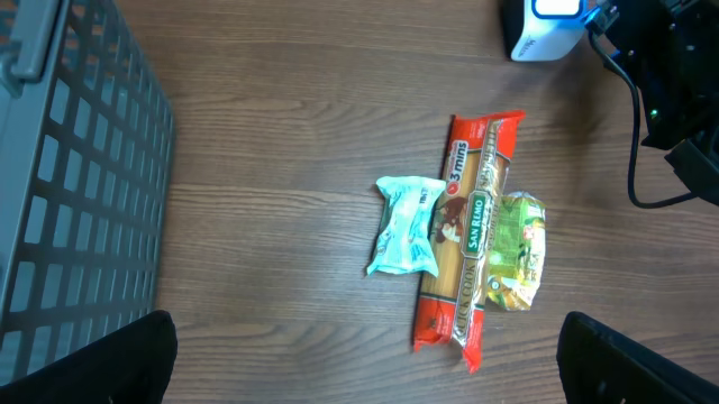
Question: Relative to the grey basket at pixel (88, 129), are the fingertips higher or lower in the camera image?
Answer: lower

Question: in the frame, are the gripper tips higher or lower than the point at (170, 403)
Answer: higher

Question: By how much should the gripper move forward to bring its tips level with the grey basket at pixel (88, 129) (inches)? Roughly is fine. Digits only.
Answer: 7

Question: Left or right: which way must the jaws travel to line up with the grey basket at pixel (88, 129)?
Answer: left

